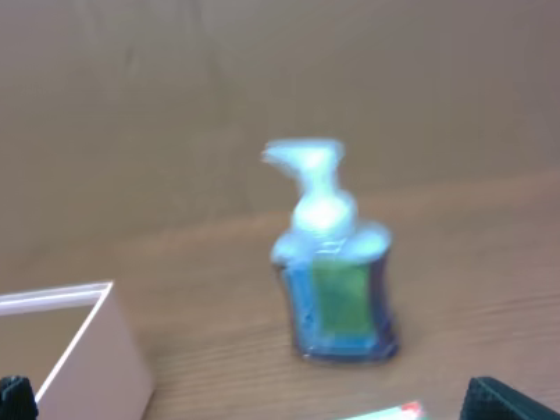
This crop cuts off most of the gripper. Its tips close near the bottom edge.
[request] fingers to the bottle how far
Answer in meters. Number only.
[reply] 0.219
